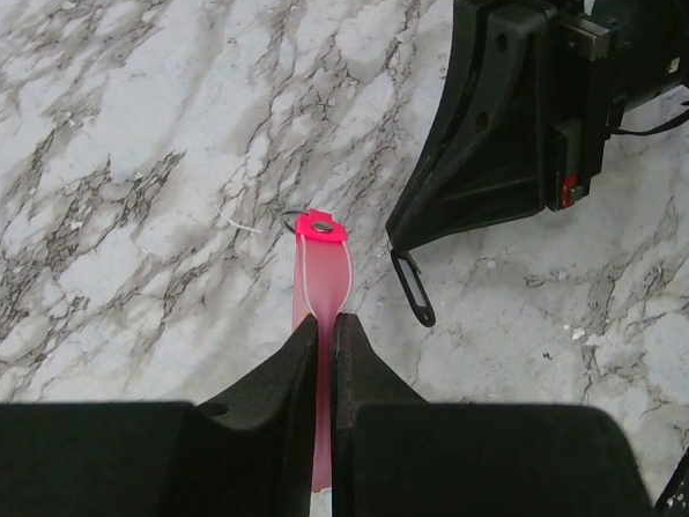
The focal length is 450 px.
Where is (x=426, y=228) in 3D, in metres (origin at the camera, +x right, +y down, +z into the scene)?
(0.043, -0.016, 0.239)

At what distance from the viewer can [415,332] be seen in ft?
0.932

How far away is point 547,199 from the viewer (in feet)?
0.752

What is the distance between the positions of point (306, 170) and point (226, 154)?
62 mm

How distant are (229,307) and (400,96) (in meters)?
0.196

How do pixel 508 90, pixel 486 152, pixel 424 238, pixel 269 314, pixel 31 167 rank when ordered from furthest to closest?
pixel 31 167 → pixel 269 314 → pixel 424 238 → pixel 486 152 → pixel 508 90

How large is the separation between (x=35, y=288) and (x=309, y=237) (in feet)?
0.828

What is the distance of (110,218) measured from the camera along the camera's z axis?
0.323 meters

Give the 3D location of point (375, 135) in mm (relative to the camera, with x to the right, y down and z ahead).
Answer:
(22, -88, 329)

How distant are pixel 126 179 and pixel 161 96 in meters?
0.073

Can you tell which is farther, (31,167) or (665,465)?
(31,167)

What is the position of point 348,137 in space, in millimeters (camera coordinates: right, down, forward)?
(3, -88, 330)

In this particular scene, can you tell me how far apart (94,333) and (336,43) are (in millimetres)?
276

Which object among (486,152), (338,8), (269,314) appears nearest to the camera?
(486,152)

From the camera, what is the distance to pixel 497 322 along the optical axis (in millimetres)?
283

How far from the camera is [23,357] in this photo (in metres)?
0.296

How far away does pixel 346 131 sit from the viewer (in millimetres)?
332

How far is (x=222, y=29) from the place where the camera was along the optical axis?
368 mm

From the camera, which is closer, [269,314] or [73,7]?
[269,314]

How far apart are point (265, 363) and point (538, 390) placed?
0.736 ft

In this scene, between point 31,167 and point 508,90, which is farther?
point 31,167

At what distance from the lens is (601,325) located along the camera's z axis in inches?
10.94

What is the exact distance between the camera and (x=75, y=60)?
0.368 metres
